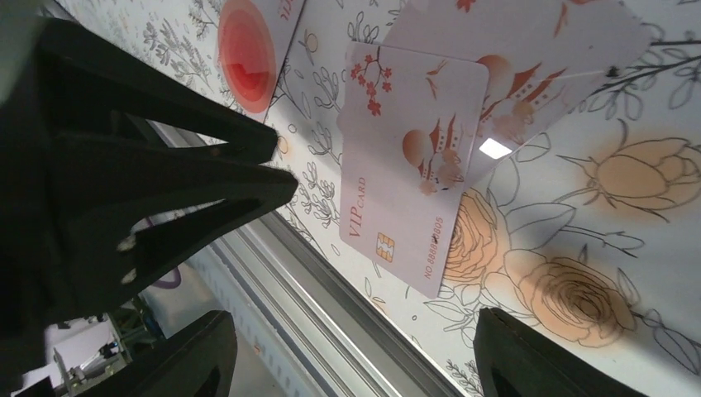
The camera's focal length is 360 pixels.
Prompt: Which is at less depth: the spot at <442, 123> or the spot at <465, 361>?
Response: The spot at <442, 123>

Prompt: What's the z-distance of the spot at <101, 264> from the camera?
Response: Approximately 10.4 cm

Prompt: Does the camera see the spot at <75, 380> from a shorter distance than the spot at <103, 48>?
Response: No

